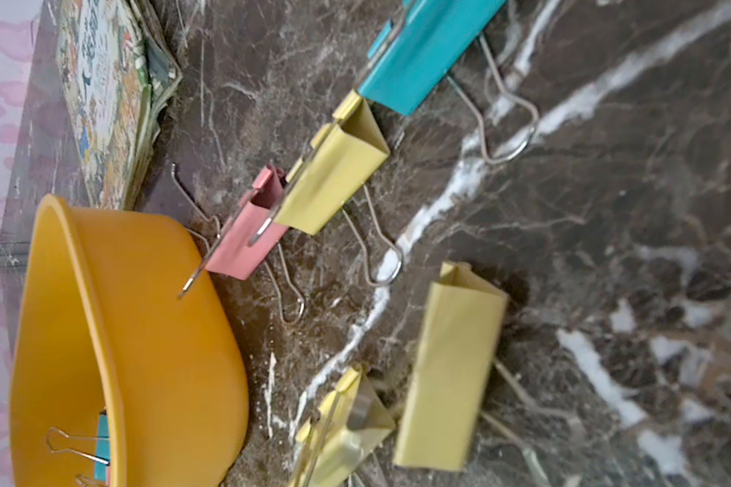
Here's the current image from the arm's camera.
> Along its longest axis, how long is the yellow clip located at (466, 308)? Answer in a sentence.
The span of the yellow clip located at (466, 308) along its longest direction is 55 mm.
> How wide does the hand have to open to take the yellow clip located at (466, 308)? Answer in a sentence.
The yellow clip located at (466, 308) has a width of 21 mm.
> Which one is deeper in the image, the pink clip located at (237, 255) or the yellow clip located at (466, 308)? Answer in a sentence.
Out of the yellow clip located at (466, 308) and the pink clip located at (237, 255), the one further from the camera is the pink clip.
